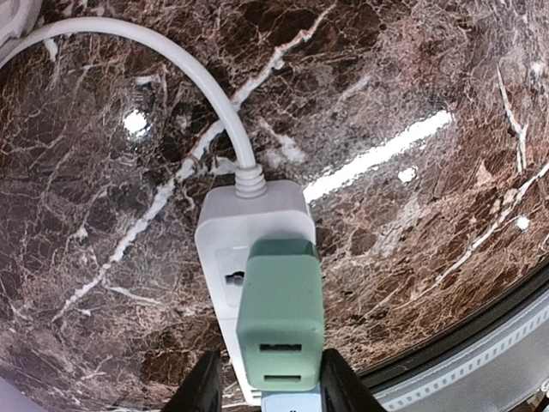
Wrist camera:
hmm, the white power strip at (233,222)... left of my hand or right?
Pretty sure it's left.
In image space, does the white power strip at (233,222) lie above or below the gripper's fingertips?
In the photo, the white power strip at (233,222) is above the gripper's fingertips.
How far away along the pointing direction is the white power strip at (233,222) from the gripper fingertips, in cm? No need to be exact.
Approximately 4 cm.
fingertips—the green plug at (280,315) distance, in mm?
26 mm away.
